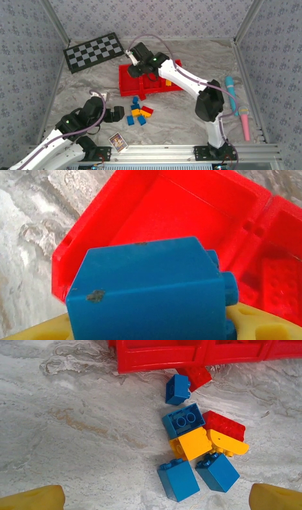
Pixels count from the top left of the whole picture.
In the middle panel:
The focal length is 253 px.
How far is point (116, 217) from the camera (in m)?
0.253
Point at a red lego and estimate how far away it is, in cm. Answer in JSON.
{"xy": [281, 286], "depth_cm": 23.7}
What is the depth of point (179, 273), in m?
0.067
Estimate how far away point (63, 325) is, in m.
0.074
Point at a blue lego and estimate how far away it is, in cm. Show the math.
Location: (147, 311)
Opposite edges: (67, 306), (227, 306)
Apparent span = 227 − 67 = 160 px
Actual span ≈ 4.0 cm
Depth = focal length × actual span ÷ apparent span = 253 × 4.0 ÷ 160 = 6.3 cm
